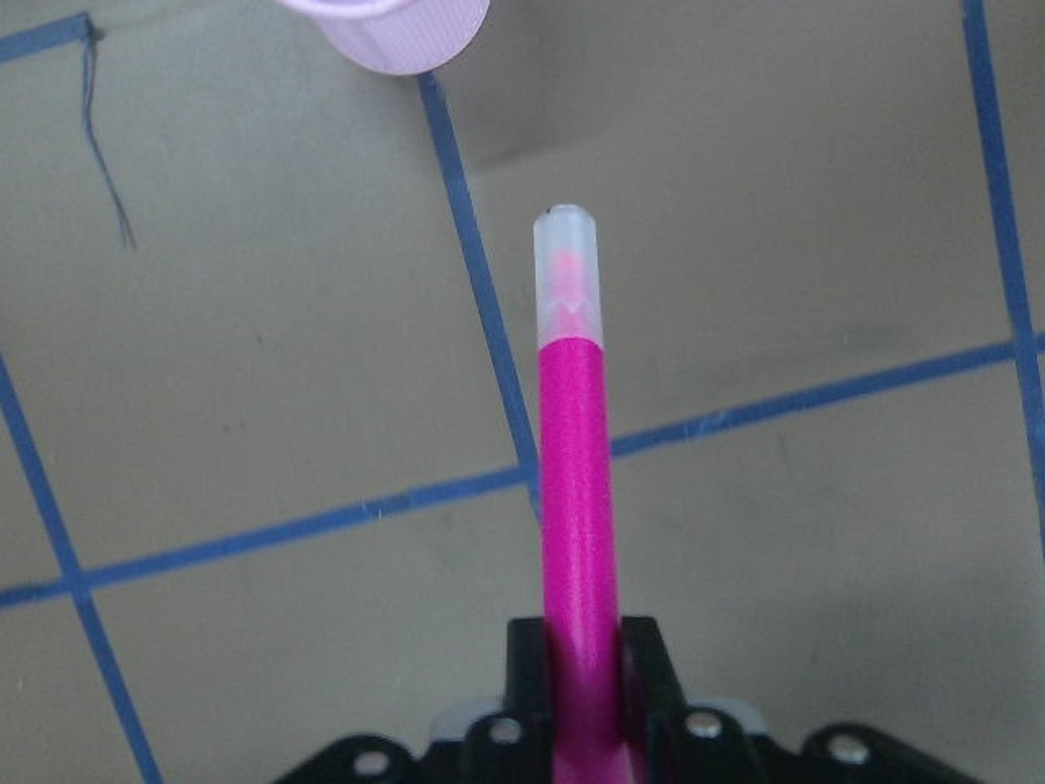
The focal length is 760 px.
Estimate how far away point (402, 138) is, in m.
0.34
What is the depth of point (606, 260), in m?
0.35
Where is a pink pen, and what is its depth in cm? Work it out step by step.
Position in the image: (575, 440)
Edge pixels: (543, 497), (610, 493)
Apparent size = √((610 − 543)² + (497 − 493)²) = 67 px
Real size ≈ 1.4 cm
Distance = focal length × real size / apparent size = 760 × 1.4 / 67 = 15.9 cm
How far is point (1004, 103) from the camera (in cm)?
33.5
